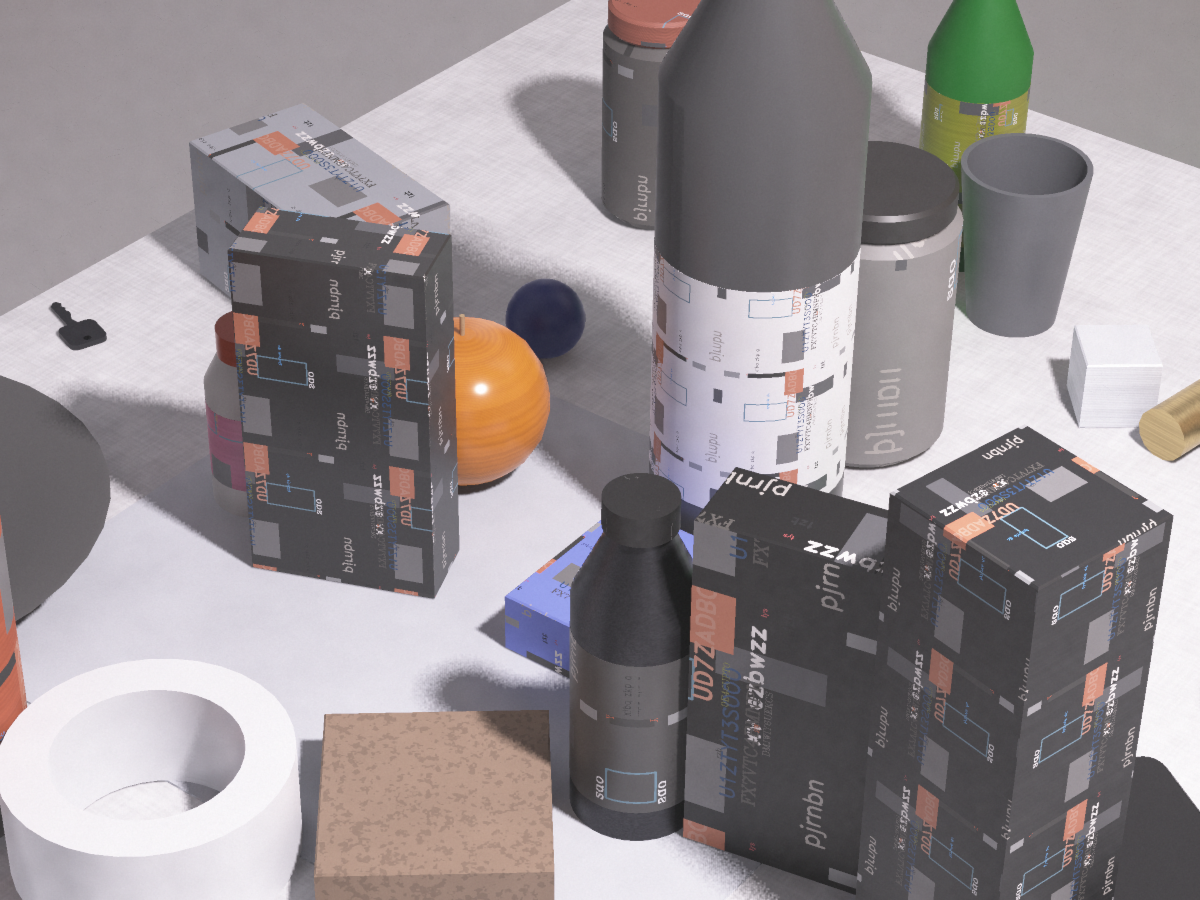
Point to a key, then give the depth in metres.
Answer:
(78, 330), 1.411 metres

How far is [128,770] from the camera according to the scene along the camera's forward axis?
1.132m

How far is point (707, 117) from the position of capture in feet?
3.670

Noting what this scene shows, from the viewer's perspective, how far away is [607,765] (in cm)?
109.3

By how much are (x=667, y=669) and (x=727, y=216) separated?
7.70 inches

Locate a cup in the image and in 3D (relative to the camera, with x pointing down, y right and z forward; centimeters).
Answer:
(1020, 228), at (-10.9, 20.7, 137.3)

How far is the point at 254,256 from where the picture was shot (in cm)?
115.7

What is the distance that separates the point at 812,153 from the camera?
1.124 meters

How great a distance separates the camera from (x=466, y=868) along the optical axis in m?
1.067

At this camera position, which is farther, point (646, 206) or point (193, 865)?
point (646, 206)

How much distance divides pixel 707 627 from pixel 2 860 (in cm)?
29.7

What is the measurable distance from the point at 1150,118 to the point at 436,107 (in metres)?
1.565

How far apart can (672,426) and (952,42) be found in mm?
308

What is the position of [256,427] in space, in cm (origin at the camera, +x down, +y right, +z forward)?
(-1.0, -14.8, 120.8)

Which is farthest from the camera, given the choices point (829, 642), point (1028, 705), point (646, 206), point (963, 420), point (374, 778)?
point (646, 206)

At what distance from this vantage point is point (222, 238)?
4.666 ft

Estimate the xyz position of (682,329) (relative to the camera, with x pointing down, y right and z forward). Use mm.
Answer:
(-51, 35, 1184)

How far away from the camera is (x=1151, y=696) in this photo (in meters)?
1.190

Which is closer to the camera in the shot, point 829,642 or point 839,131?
point 829,642
